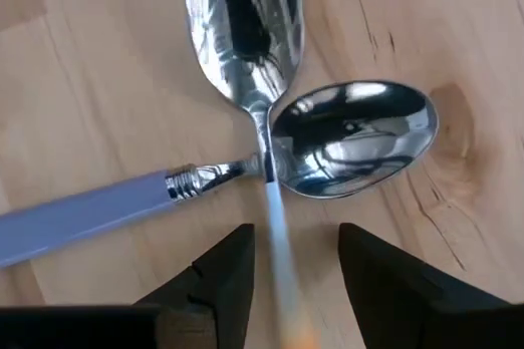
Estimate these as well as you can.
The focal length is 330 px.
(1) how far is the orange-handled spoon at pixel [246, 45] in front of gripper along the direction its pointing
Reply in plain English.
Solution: The fingertips would draw level with the orange-handled spoon at pixel [246, 45] after a forward move of 1.4 cm.
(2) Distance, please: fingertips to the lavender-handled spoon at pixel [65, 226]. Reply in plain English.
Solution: Distance from the fingertips to the lavender-handled spoon at pixel [65, 226]: 8.0 cm.
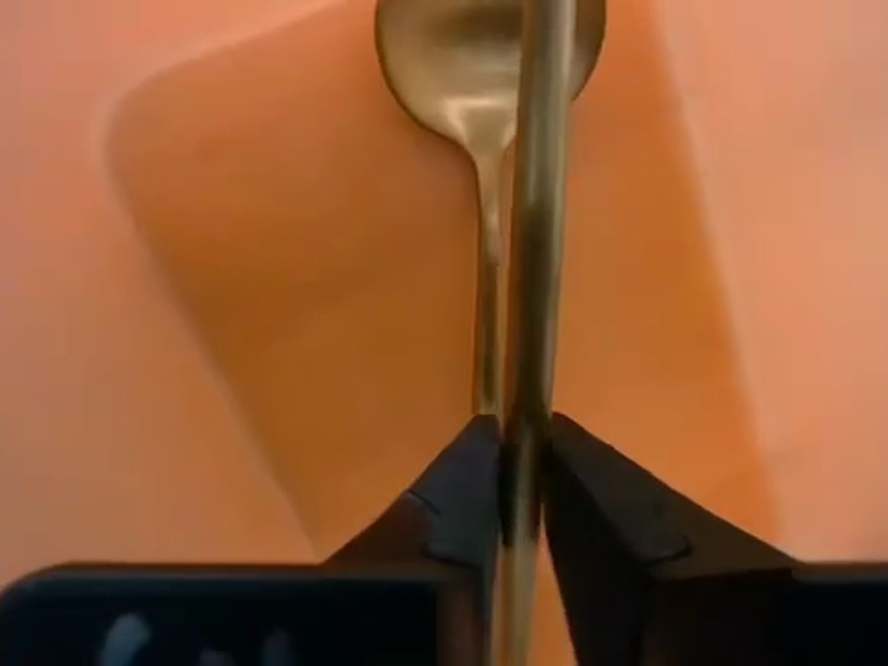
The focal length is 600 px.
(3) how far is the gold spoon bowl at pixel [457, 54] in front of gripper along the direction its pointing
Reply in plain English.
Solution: The fingertips would draw level with the gold spoon bowl at pixel [457, 54] after a forward move of 2.0 cm.
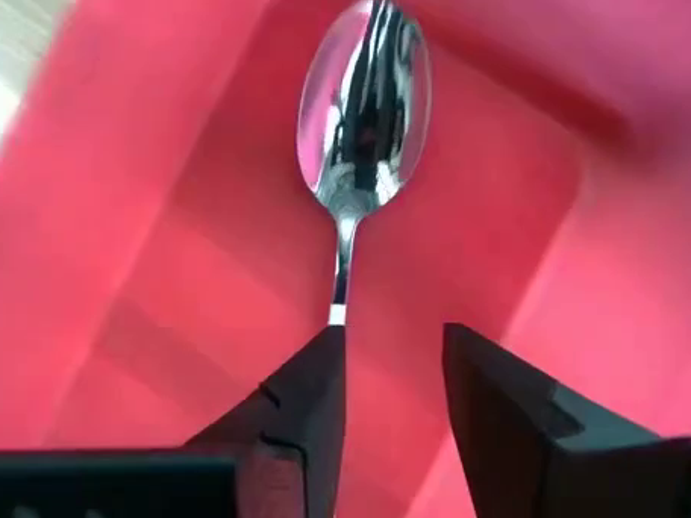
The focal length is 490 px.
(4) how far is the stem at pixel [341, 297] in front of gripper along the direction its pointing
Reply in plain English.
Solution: The fingertips would draw level with the stem at pixel [341, 297] after a forward move of 3.7 cm.
